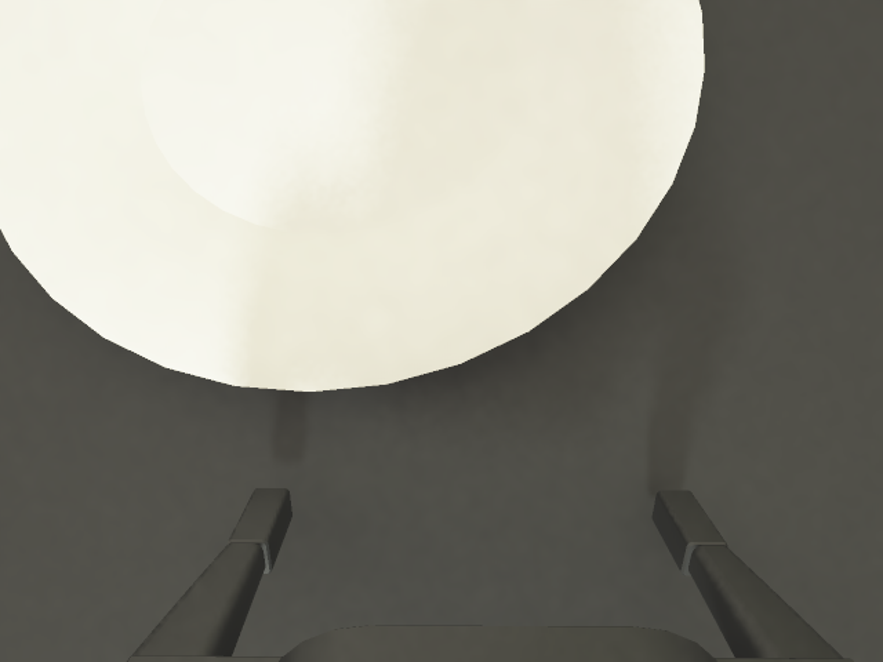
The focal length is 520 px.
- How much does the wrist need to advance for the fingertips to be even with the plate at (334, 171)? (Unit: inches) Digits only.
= 2.6
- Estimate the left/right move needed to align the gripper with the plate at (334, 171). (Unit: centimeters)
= left 4.5
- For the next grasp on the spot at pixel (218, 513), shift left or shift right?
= left
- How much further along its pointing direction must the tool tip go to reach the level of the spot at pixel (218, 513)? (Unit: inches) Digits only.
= 0.3
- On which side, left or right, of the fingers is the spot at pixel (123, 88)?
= left
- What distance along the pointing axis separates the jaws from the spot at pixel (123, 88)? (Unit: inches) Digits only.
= 3.4
